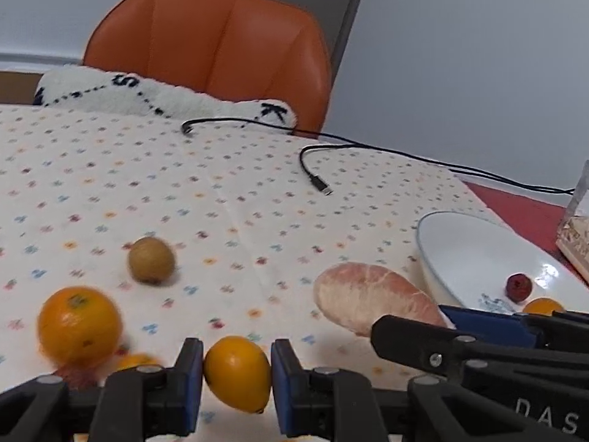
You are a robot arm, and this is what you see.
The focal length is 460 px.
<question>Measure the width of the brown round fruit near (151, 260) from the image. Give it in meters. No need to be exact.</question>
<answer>Approximately 0.03 m.</answer>
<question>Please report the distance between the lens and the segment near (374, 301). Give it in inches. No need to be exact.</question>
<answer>Roughly 7 in from the viewpoint.</answer>
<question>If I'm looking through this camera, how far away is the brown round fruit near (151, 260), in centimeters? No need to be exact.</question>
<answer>25 cm, roughly.</answer>
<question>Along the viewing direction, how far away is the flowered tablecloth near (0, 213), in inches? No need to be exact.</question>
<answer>Its depth is about 11 in.</answer>
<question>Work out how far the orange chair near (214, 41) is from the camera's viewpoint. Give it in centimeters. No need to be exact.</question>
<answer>It's 86 cm away.</answer>
